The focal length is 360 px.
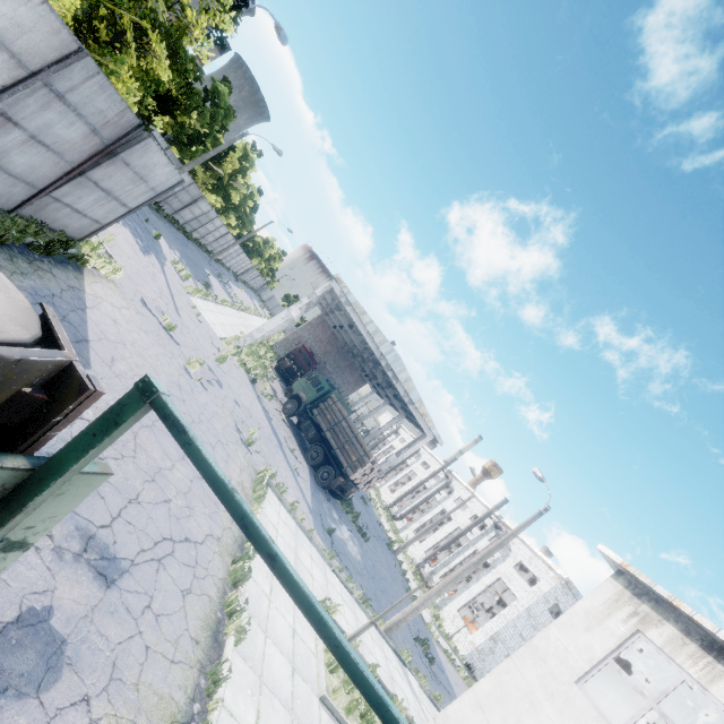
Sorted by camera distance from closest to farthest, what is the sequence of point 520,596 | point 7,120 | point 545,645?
point 7,120
point 545,645
point 520,596

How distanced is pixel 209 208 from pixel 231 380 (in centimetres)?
2484

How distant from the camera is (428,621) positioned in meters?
27.2

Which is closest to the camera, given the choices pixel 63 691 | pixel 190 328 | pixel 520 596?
pixel 63 691

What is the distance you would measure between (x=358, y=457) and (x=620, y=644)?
1399 cm

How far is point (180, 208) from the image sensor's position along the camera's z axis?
106 feet

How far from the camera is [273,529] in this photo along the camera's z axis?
37.1 ft

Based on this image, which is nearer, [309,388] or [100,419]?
[100,419]

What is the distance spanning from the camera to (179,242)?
29516 mm

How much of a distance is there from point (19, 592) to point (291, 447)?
17045 millimetres

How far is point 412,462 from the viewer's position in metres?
63.1

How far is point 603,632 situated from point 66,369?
12879mm

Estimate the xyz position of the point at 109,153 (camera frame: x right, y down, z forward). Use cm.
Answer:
(-618, -510, 884)

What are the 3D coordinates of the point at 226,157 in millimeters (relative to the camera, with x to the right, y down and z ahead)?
(-12837, -19390, 34375)

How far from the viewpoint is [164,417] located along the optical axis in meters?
1.86

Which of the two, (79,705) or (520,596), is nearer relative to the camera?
(79,705)

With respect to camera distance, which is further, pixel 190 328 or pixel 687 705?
pixel 190 328

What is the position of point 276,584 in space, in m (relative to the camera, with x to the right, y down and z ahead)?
(-2.21, 5.75, 9.36)

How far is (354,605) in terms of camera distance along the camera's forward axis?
1397cm

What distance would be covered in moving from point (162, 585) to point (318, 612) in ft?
19.5

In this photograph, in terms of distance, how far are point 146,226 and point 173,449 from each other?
18165 millimetres

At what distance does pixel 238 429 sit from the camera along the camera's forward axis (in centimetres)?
1395

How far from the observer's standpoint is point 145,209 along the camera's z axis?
81.0 feet
